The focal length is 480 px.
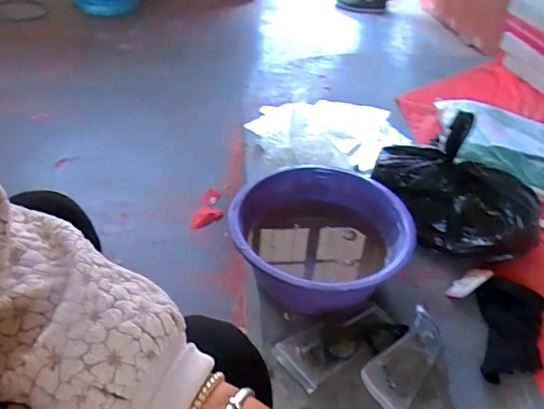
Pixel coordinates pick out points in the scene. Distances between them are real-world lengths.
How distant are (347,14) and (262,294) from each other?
93.71 inches

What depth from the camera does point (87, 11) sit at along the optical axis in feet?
6.547

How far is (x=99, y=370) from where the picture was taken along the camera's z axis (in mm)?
270

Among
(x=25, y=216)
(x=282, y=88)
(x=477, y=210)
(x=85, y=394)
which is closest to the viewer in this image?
(x=85, y=394)

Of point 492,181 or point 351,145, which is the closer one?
point 492,181

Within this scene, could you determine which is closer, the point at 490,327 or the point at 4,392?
the point at 4,392

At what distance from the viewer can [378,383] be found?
635 millimetres

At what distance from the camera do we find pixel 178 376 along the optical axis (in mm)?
300

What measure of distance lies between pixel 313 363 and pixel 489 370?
25.0cm

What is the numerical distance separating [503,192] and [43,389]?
797 millimetres

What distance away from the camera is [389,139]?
1.199 metres

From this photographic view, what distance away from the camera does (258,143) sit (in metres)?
1.102

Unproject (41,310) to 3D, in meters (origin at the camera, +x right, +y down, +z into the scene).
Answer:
(-0.135, 0.062, 0.294)

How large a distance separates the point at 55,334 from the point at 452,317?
25.70 inches

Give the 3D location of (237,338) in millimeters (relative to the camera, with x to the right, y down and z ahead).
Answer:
(-28, 114, 414)

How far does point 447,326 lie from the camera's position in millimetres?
752

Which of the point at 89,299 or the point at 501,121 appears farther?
the point at 501,121

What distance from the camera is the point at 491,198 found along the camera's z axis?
84.3 cm

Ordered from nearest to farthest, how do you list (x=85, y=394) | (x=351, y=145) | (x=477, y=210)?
(x=85, y=394) < (x=477, y=210) < (x=351, y=145)

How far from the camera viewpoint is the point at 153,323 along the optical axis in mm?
295

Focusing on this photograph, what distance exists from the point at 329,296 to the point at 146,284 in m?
0.470

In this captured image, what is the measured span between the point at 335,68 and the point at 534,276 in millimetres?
880

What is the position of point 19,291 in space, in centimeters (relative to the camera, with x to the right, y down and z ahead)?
(-14.4, 5.0, 28.8)
